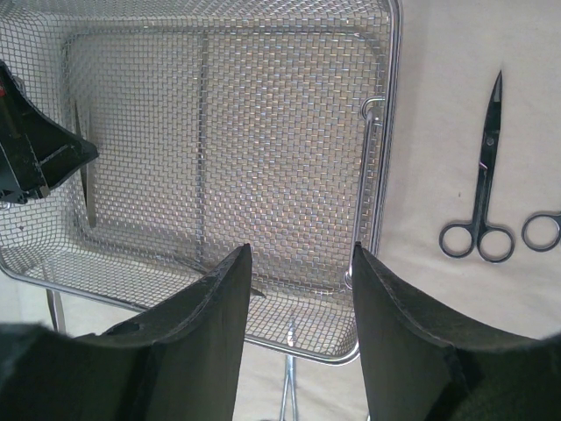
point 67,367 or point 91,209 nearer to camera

Comparing point 67,367 and point 91,209, the smaller distance from the camera belongs to point 67,367.

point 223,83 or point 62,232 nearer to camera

Comparing point 223,83 and point 62,232, the smaller distance from the camera belongs to point 223,83.

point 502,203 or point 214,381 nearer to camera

Comparing point 502,203 and point 214,381, the smaller distance from the camera belongs to point 214,381.

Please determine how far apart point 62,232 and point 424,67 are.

Between point 62,232 and point 424,67, the distance is 39.5 cm.

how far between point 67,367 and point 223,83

A straight line from point 67,367 to point 223,83 would be 31.0 cm long.

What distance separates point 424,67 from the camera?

As far as I can tell, point 424,67 is 26.4 cm from the camera.

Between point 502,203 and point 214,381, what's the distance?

The segment joining point 502,203 and point 214,381 has a length of 25.3 cm.

